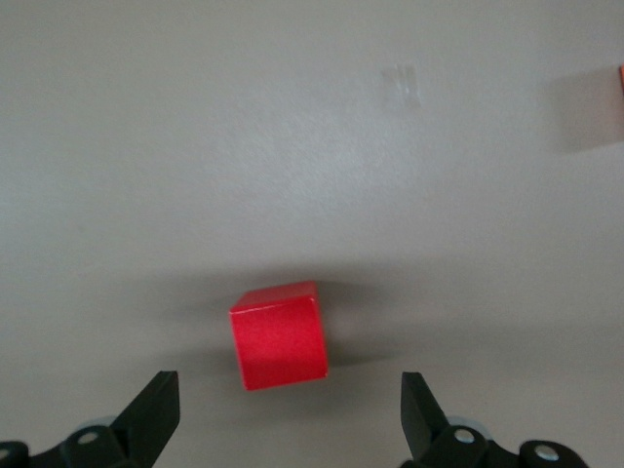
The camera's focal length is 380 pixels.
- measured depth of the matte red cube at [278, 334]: 21.0 centimetres
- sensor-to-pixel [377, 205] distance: 25.4 centimetres
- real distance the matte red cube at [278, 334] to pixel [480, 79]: 21.0 centimetres
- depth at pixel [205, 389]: 26.1 centimetres
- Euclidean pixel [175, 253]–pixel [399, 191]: 15.7 centimetres
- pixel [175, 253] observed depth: 25.5 centimetres
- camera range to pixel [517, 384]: 26.4 centimetres
